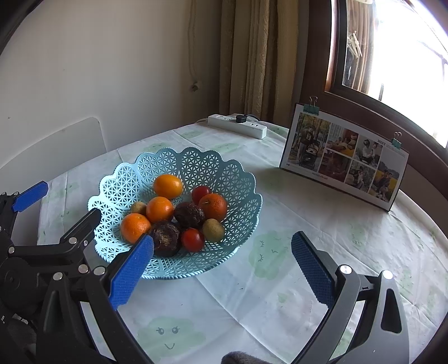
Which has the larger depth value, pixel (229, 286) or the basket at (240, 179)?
The basket at (240, 179) is more distant.
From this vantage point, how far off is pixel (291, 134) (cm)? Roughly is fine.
Somewhere near 32 centimetres.
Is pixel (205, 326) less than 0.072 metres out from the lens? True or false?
False.
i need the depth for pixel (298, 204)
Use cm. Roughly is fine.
I'd say 27 centimetres.
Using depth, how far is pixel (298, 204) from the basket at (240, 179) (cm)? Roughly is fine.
The distance is about 11 centimetres.
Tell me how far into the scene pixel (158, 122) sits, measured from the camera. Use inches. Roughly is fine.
Looks like 28 inches.
